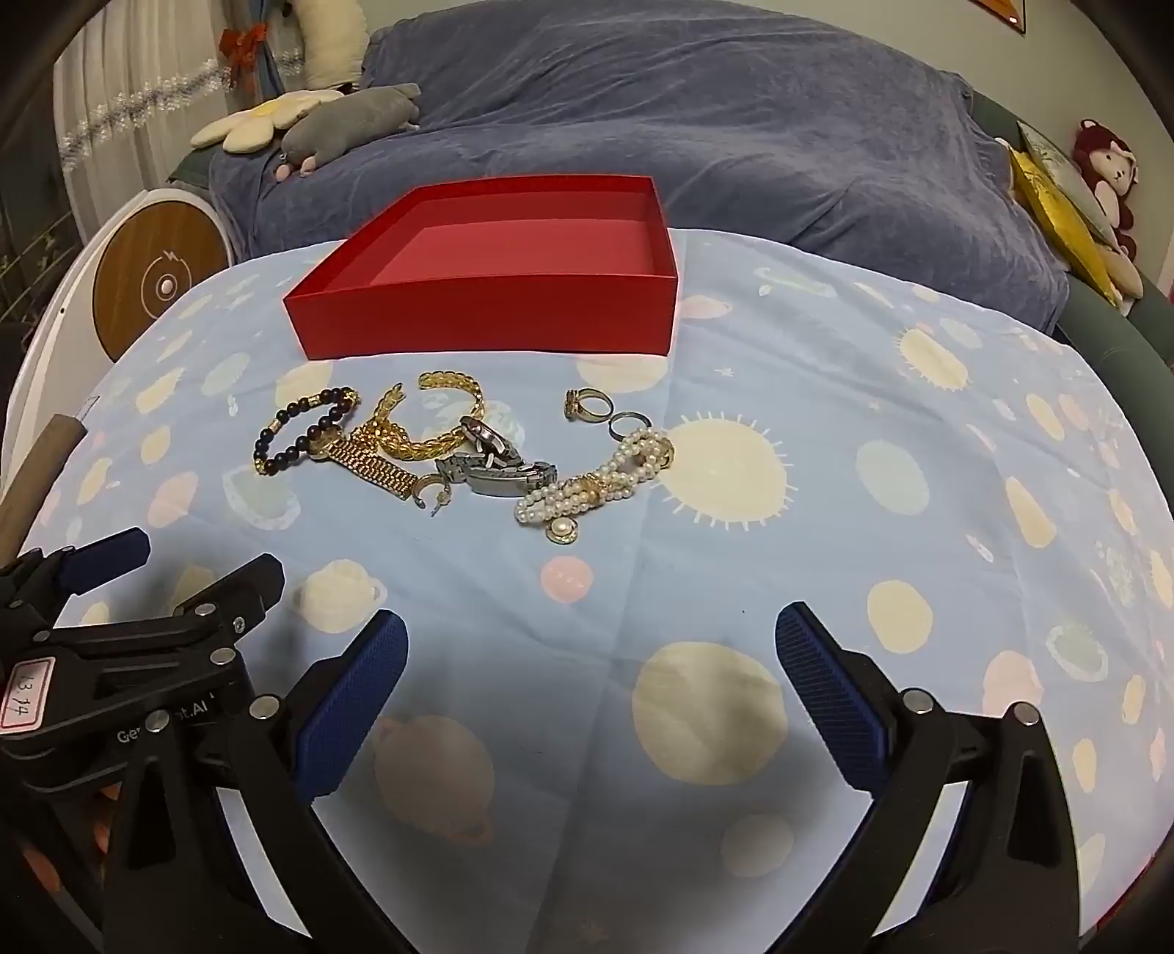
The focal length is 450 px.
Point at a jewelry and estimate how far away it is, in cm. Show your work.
Position in the image: (572, 409)
Endpoints: (564, 405), (613, 405)
Apparent size = 613 - 564 = 49 px
Real size ≈ 2.5 cm
Distance = focal length · real size / apparent size = 450 · 2.5 / 49 = 23.0 cm
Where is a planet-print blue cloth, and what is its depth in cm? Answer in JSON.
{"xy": [593, 759], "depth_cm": 12.2}
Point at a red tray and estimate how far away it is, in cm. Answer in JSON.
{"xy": [515, 263], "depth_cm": 33.3}
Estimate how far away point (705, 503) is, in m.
0.184
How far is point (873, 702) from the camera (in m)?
0.064
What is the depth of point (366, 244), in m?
0.304
